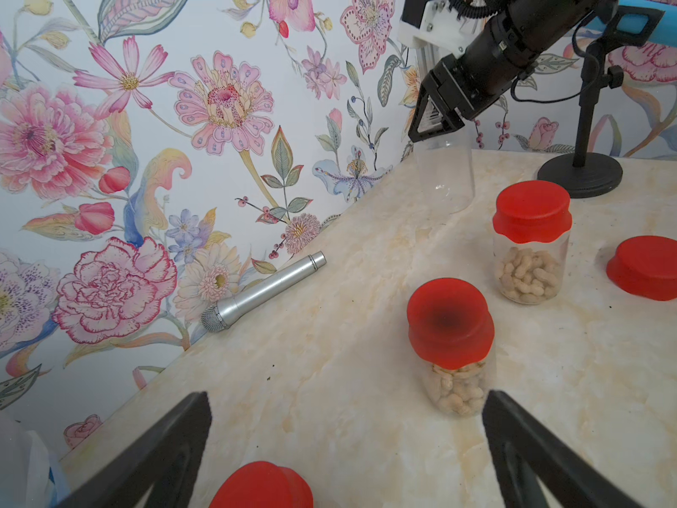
depth of the spot at (x=525, y=360)
Round it.
=> 0.31 m
How far does the spot at (x=92, y=47) lie from the point of view of this shot? Round it.
=> 0.34 m
Which has the larger depth value, the spot at (x=584, y=315) or the spot at (x=185, y=112)?
=> the spot at (x=185, y=112)
What's the camera's distance to the spot at (x=360, y=153)? Round it.
=> 0.64 m
the depth at the spot at (x=25, y=257)? Round it.
=> 0.36 m
